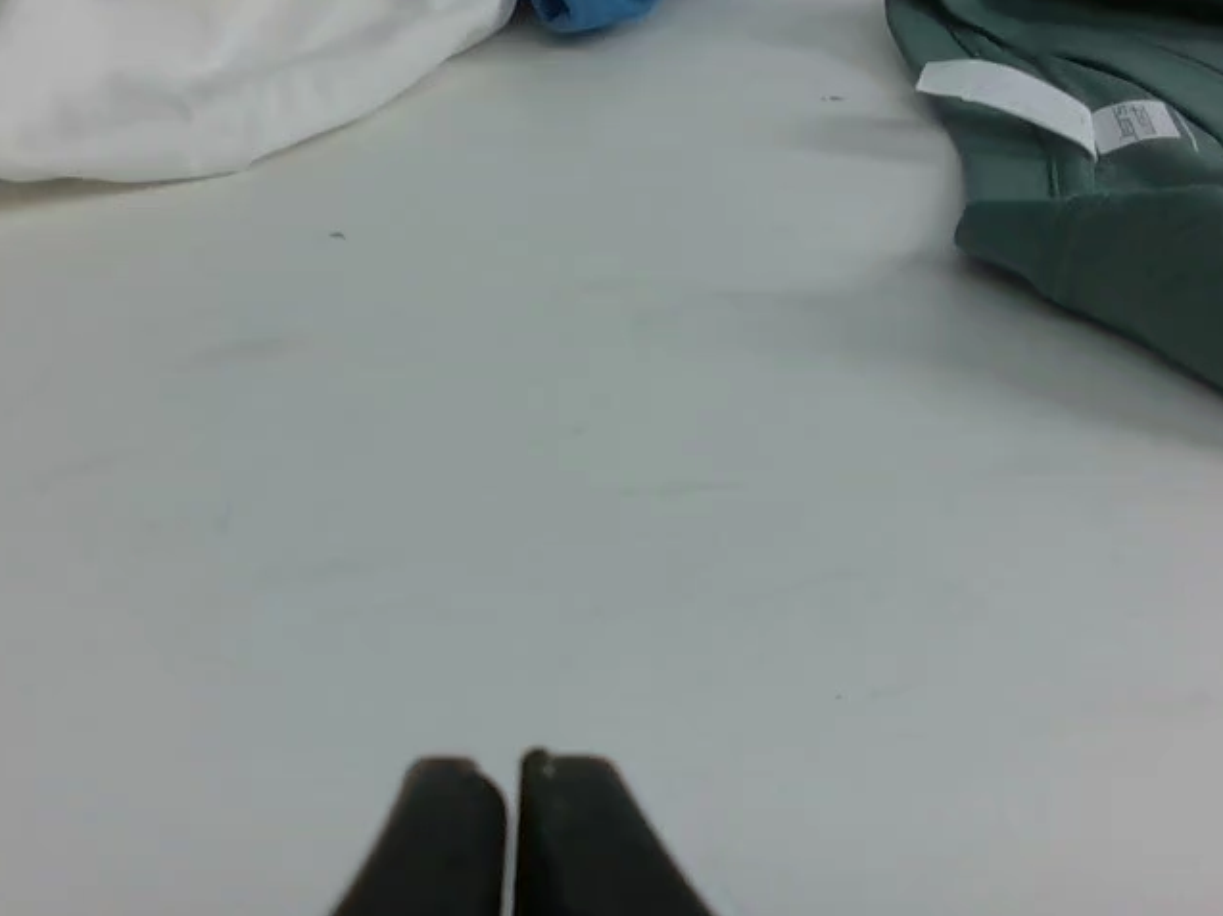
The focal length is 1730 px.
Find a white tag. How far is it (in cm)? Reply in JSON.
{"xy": [974, 81], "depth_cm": 44.3}
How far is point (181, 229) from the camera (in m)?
0.422
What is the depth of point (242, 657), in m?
0.314
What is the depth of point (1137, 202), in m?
0.362
